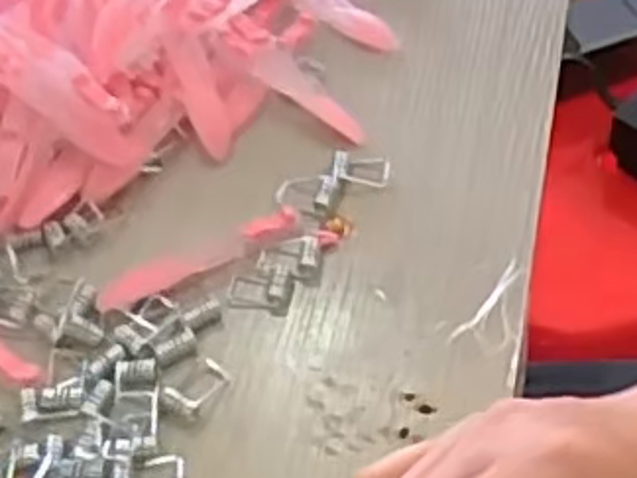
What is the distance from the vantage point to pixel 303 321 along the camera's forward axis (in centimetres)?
38.4

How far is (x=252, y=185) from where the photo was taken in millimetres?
428

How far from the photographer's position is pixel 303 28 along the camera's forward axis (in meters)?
0.472

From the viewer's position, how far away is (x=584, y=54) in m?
0.790

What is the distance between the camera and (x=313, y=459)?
13.90 inches

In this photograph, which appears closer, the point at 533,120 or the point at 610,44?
the point at 533,120

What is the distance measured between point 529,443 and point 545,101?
19.8 cm

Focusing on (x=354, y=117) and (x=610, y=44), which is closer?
(x=354, y=117)

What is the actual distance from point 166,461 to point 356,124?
153mm

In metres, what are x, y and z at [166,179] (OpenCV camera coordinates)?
(-0.059, -0.023, 0.437)

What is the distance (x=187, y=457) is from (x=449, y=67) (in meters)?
0.198

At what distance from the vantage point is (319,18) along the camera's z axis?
1.554 feet

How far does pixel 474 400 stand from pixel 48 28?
230mm

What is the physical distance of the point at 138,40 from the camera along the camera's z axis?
1.434ft

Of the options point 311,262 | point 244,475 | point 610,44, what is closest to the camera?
point 244,475

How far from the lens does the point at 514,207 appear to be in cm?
41.1

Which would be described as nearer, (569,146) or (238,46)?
(238,46)

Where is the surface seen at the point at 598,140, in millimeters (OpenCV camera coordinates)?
(209, -73, 805)

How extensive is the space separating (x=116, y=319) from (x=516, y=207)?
151 mm

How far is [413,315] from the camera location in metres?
0.383

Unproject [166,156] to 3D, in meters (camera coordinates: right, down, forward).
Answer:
(-0.060, -0.033, 0.443)

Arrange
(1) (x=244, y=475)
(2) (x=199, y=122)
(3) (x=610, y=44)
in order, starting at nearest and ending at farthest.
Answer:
(1) (x=244, y=475), (2) (x=199, y=122), (3) (x=610, y=44)
